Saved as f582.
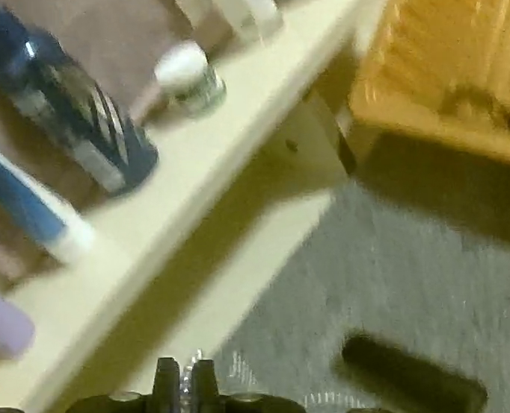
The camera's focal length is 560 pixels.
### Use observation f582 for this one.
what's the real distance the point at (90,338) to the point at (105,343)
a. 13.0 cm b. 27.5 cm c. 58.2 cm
a

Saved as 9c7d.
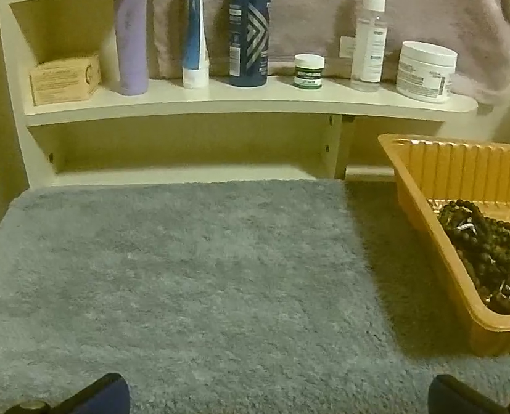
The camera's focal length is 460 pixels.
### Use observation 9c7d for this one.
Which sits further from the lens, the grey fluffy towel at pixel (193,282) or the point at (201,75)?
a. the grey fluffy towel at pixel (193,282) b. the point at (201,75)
b

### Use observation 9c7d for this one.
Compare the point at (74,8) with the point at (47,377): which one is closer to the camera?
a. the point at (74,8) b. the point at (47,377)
b

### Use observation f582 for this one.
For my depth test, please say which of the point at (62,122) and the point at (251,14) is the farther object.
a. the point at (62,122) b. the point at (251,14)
b

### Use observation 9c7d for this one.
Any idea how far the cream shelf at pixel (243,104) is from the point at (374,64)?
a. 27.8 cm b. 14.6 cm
b

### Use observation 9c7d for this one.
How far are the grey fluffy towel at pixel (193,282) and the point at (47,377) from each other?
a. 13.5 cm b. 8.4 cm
a

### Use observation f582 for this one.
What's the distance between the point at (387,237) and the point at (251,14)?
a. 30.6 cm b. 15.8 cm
b

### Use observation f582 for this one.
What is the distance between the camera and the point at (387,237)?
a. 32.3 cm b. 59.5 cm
a

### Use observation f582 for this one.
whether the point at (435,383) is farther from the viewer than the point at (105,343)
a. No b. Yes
a

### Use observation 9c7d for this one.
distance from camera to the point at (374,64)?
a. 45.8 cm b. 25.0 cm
a

